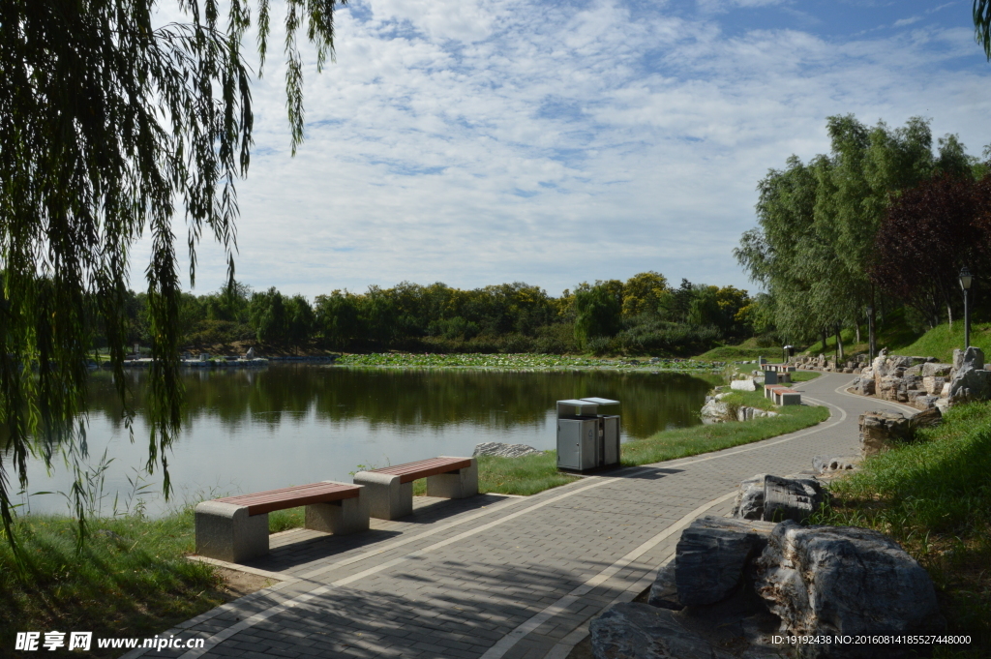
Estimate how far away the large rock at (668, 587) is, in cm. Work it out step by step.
Edge pixels: (671, 559), (671, 609)
Real size ≈ 35.3 cm
Size in pixels = 609 − 559 = 50 px
Focal length ≈ 700 px
Distance = focal length × real size / size in pixels = 700 × 35.3 / 50 = 494.2 cm
